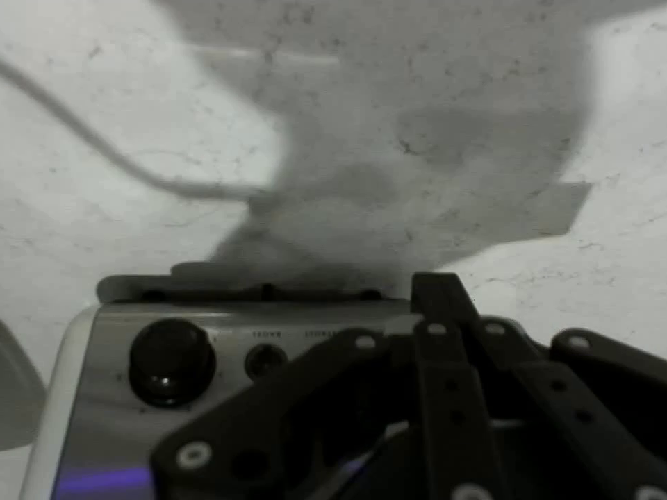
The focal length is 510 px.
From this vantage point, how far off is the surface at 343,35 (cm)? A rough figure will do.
~14 centimeters
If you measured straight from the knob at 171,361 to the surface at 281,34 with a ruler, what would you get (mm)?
~105 millimeters
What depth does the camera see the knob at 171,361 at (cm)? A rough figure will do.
~16 centimeters
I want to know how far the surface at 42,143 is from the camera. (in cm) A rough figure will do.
~16 centimeters
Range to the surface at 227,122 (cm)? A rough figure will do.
~16 centimeters
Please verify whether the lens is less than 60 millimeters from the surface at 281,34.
no
